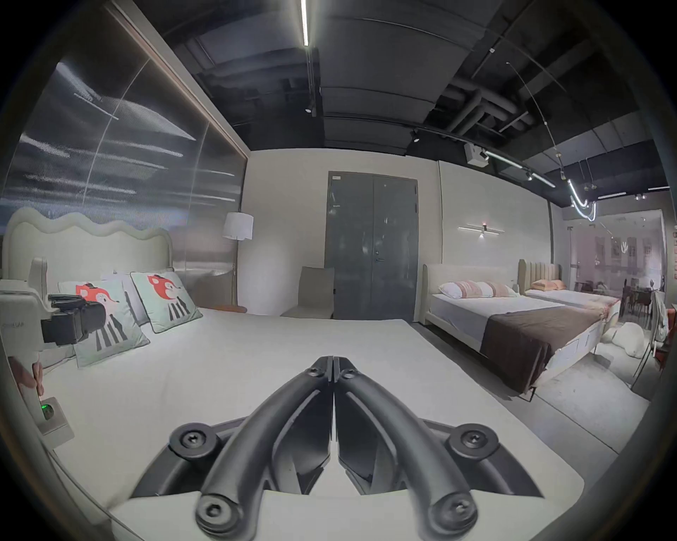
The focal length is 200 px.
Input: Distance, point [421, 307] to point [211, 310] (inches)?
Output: It's about 111.2in.
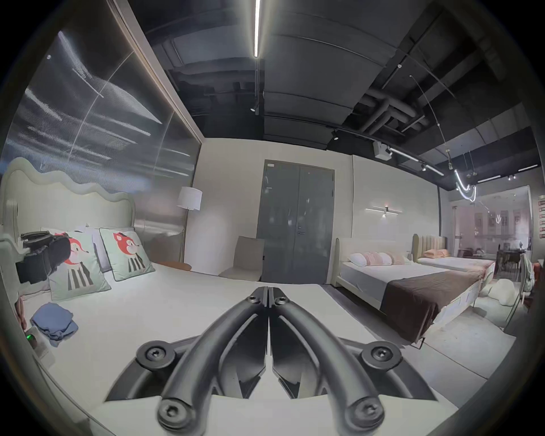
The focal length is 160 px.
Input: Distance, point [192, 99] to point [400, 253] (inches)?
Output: It's about 225.9in.
